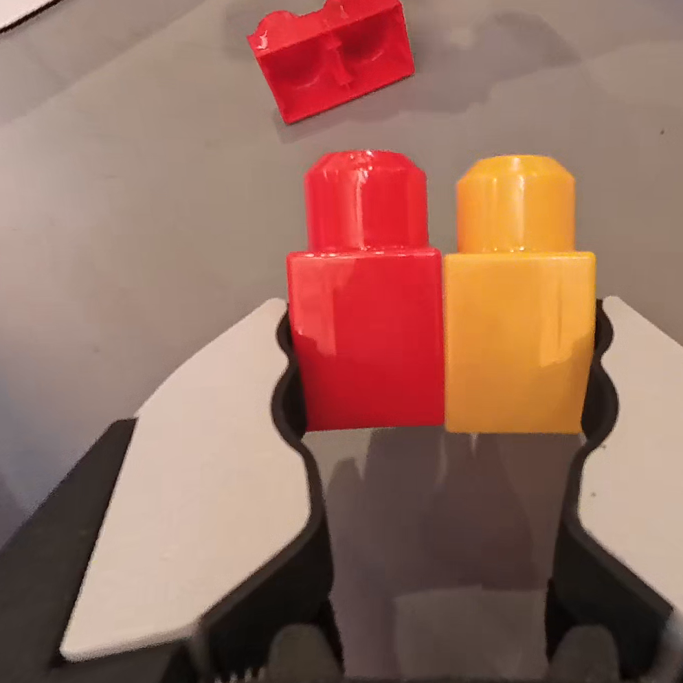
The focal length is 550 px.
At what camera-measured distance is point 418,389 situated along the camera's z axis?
11.7 cm

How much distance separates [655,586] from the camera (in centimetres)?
5.8

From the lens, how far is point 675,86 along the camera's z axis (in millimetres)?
214

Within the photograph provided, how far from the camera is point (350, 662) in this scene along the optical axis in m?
0.157

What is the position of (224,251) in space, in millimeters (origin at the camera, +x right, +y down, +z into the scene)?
(-42, -36, 234)

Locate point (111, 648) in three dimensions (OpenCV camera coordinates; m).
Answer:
(-0.023, 0.032, 0.065)

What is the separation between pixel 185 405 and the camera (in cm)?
9.9

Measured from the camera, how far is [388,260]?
0.112 m

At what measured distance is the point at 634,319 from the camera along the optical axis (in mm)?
104

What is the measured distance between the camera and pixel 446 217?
0.214 meters

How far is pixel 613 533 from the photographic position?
0.065 metres
